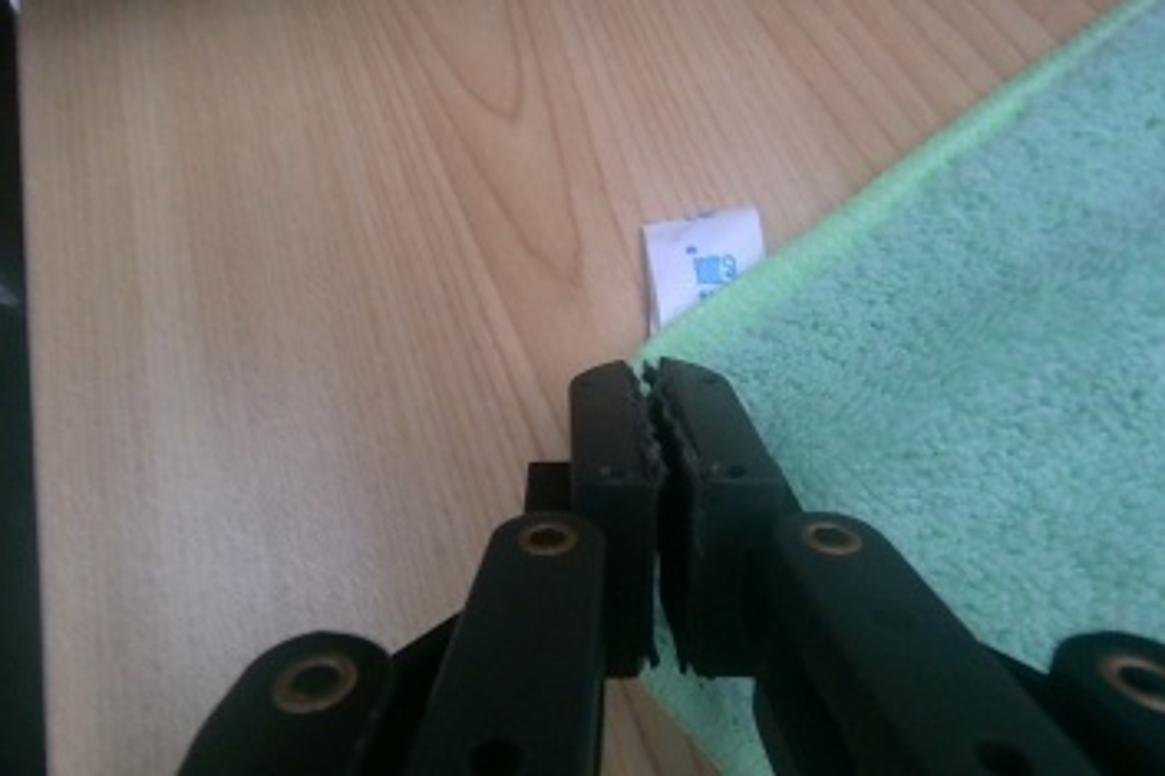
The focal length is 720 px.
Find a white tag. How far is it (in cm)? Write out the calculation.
Location: (704, 249)
Edges: (651, 278), (764, 255)
Span in pixels = sqrt((764 - 651)**2 + (278 - 255)**2) = 115 px
Physical span ~ 2.1 cm
Depth = focal length * physical span / span in pixels = 720 * 2.1 / 115 = 13.1 cm
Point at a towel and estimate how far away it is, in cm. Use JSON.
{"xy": [995, 354], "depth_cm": 9.6}
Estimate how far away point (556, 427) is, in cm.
11.8
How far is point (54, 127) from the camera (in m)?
0.154
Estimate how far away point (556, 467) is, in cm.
8.7
